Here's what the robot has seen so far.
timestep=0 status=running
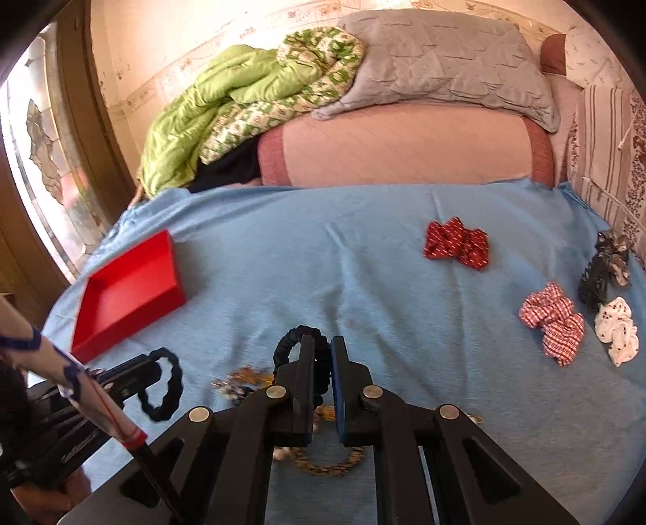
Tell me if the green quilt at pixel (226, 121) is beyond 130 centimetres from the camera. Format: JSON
{"value": false}

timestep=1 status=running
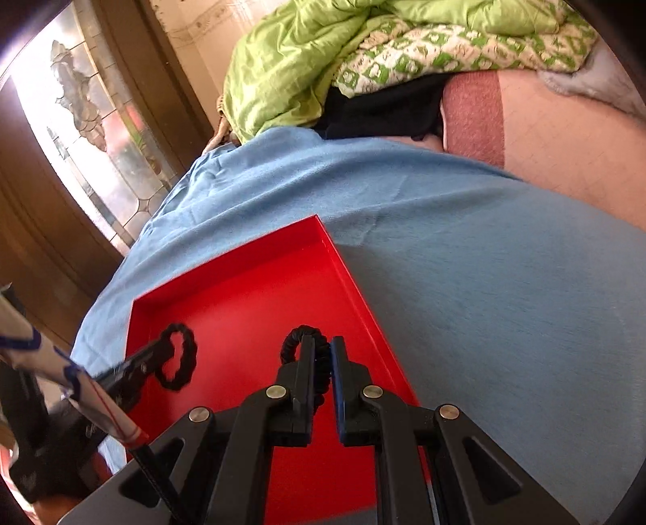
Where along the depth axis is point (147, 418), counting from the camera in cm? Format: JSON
{"value_cm": 16.8}

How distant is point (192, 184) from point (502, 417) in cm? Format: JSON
{"value_cm": 62.9}

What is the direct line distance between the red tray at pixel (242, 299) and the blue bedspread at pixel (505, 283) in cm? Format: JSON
{"value_cm": 24.8}

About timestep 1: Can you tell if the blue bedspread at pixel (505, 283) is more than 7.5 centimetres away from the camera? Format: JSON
{"value": true}

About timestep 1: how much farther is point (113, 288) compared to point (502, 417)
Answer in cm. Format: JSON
{"value_cm": 19.7}

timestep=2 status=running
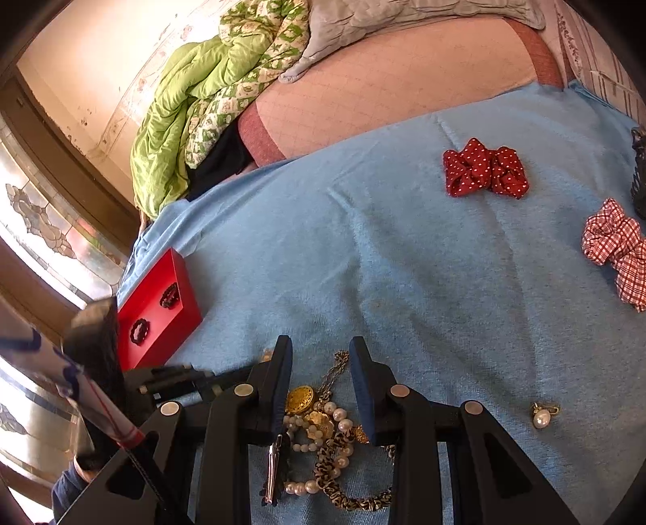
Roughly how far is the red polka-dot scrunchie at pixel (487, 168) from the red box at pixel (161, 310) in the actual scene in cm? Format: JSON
{"value_cm": 50.8}

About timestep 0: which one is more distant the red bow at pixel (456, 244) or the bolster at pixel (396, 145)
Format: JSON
{"value": "bolster"}

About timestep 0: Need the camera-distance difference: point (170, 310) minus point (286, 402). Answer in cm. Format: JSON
{"value_cm": 23.3}

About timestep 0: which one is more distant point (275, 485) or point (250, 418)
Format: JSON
{"value": "point (275, 485)"}

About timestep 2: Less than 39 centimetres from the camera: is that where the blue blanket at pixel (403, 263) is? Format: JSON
{"value": true}

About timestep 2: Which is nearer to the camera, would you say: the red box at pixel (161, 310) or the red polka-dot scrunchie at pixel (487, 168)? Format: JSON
{"value": "red polka-dot scrunchie"}

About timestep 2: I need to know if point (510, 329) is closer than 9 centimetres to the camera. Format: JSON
{"value": false}

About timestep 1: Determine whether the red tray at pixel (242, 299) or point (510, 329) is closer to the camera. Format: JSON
{"value": "point (510, 329)"}

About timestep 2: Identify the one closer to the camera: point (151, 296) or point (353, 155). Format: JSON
{"value": "point (353, 155)"}

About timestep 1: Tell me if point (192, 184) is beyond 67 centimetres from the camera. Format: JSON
{"value": false}

